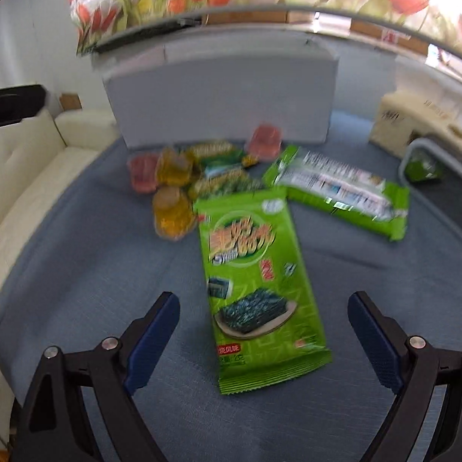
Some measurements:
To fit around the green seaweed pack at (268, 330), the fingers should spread 7.0 cm.
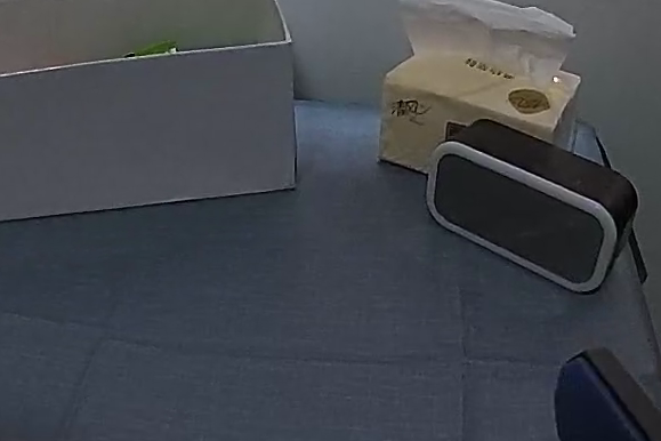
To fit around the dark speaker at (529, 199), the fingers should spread 8.0 cm.
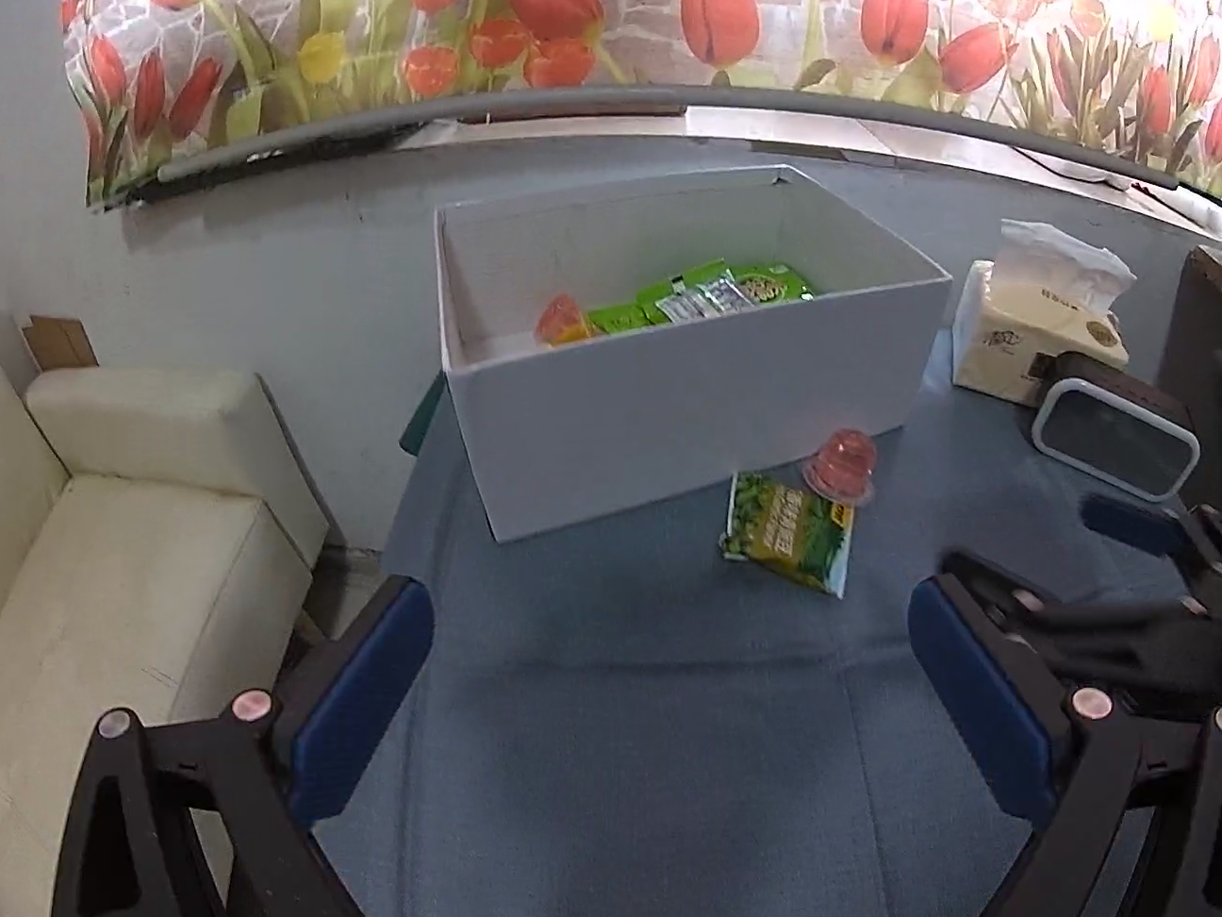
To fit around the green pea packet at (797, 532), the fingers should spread 7.1 cm.
